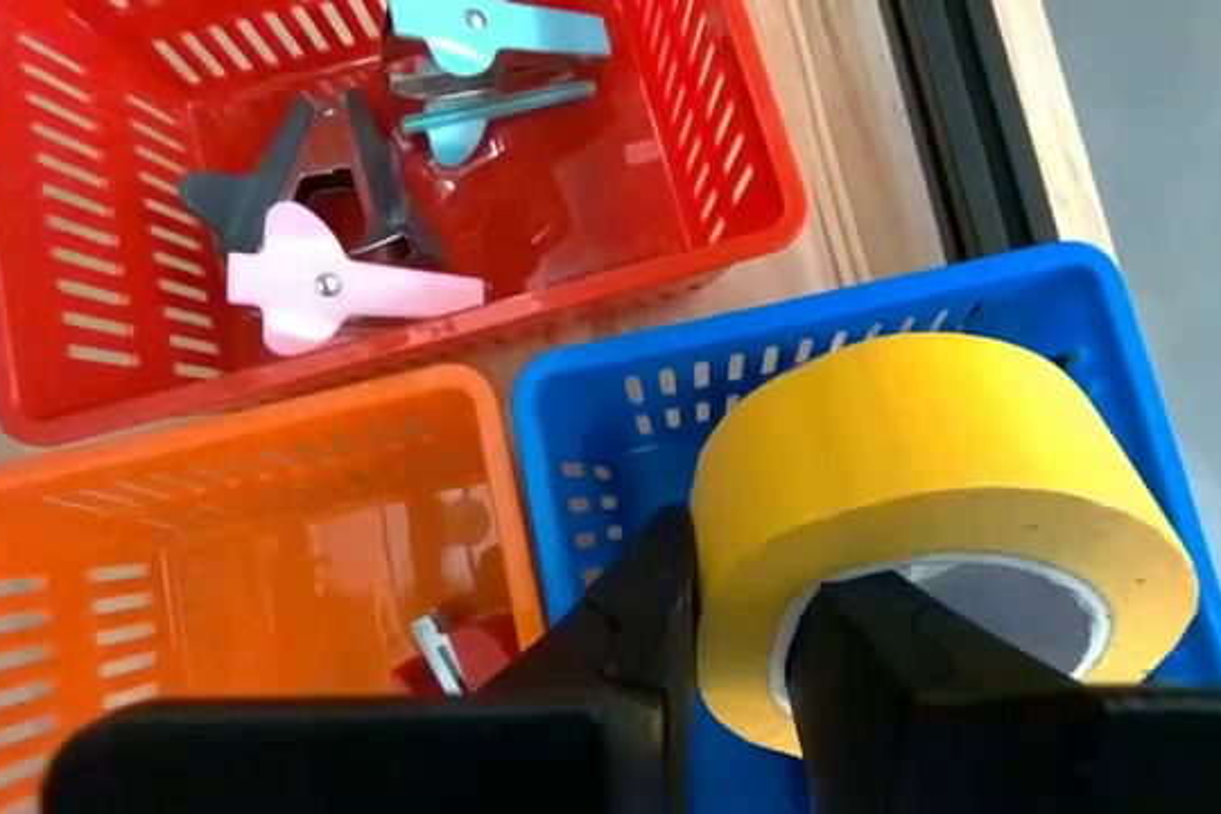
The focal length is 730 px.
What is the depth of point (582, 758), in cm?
3.6
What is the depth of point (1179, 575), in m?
0.08
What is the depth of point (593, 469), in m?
0.15
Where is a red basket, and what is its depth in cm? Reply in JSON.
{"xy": [111, 91], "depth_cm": 17.0}
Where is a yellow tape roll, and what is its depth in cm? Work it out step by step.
Position in the image: (921, 455)
Edge pixels: (701, 576), (1141, 481)
Size in pixels = √((1141 - 701)² + (576 - 481)²) = 450 px
Physical size ≈ 4.8 cm
Depth = focal length · physical size / size in pixels = 730 · 4.8 / 450 = 7.8 cm
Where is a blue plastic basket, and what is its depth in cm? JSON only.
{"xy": [620, 399], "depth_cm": 14.4}
